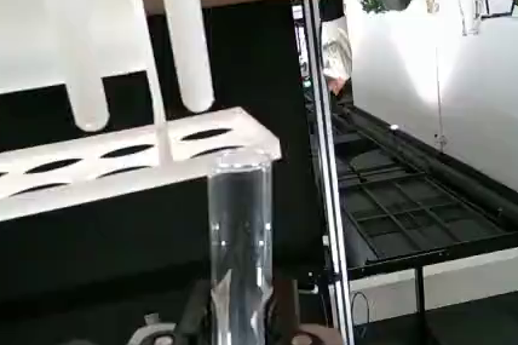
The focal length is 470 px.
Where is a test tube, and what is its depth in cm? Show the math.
Position in the image: (241, 174)
Edges: (212, 291), (270, 291)
Size in the image = 270 - 212 = 58 px
True size ≈ 1.7 cm
Distance = focal length · true size / size in the image = 470 · 1.7 / 58 = 13.8 cm
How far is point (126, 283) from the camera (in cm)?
141.0
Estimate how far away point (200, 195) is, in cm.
138.1
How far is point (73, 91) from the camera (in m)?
0.125
